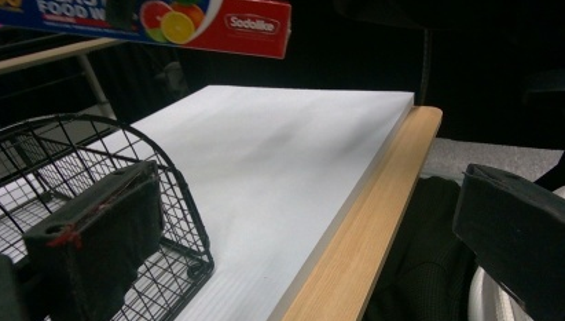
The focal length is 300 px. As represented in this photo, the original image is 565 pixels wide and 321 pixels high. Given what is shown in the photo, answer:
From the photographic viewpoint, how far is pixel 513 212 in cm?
6.8

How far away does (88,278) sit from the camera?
0.061 metres

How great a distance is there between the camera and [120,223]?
0.070 meters

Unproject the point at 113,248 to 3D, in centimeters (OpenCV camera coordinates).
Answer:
(-3.9, 2.0, 6.9)

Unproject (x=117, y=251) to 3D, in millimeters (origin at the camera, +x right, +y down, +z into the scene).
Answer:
(-39, 22, 70)

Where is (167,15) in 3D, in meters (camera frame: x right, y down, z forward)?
(-0.108, -0.135, 0.277)

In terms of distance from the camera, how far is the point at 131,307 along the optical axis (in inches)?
8.99

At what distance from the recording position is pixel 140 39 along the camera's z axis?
0.290 meters

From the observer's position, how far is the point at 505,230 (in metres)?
0.071

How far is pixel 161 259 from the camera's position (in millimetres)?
271

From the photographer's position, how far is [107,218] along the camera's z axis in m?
0.066

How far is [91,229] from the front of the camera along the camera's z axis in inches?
2.42
